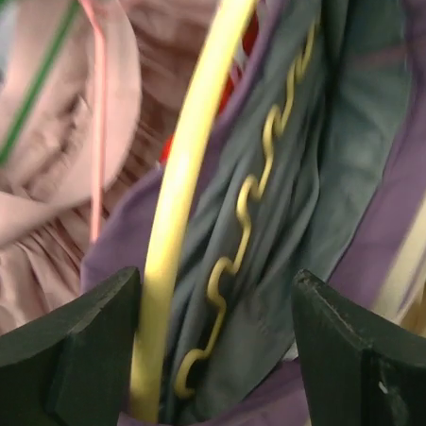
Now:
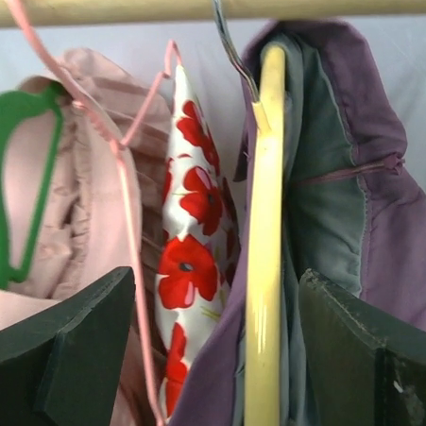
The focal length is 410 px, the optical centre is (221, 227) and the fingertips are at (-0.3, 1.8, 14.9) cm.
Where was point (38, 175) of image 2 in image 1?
[36, 60]
